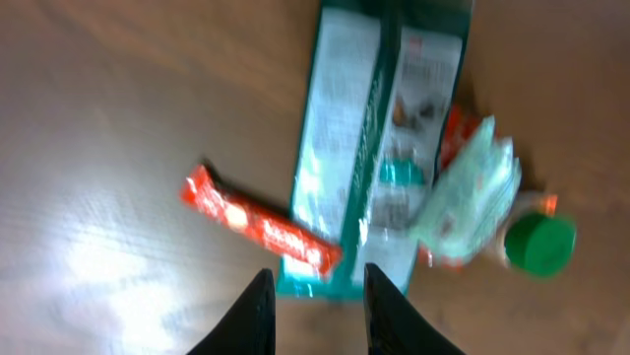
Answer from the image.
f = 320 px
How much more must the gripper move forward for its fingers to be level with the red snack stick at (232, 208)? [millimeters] About 173 mm.
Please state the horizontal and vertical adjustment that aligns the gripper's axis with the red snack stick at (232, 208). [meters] 0.071 m to the left, then 0.072 m down.
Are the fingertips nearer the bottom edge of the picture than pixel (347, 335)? No.
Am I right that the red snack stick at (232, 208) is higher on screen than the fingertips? Yes.
